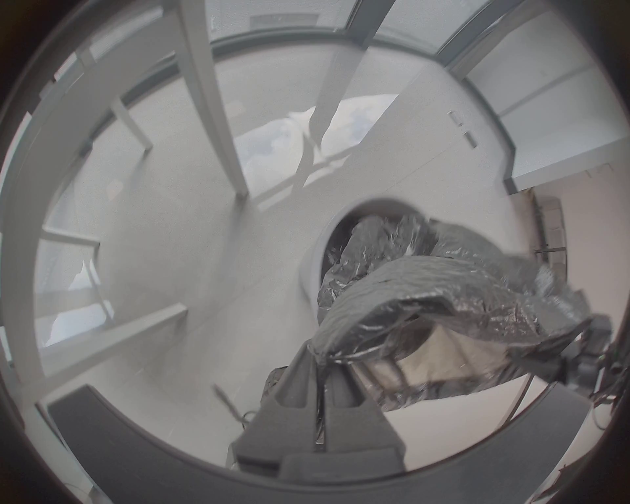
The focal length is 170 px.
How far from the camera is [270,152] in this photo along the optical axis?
16.60 inches

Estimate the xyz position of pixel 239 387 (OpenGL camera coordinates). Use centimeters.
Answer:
(-19.6, -35.2, -35.1)

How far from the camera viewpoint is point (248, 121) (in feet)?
1.358

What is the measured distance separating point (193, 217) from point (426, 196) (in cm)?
73.6

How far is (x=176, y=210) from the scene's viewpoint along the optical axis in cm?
35.3

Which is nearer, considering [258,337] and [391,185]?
[258,337]

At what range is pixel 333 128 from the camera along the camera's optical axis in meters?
0.474

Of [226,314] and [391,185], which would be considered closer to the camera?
[226,314]

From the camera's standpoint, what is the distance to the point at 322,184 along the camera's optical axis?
17.58 inches

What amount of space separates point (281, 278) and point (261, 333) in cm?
14.3

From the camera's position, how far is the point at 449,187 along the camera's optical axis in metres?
0.579

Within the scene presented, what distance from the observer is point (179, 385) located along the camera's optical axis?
0.312 m

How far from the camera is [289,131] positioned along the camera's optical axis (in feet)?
1.442

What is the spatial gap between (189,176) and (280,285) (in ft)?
1.245

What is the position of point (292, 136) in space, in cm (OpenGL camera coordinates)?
(-6.4, 34.4, -44.0)

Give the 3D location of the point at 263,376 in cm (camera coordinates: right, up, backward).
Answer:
(-13.0, -31.9, -36.9)

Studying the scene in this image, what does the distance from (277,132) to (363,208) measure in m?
0.412

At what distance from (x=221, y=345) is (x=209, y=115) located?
17.79 inches

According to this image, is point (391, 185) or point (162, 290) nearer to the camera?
point (162, 290)

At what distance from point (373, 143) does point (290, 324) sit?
2.024 feet

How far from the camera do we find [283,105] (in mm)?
443
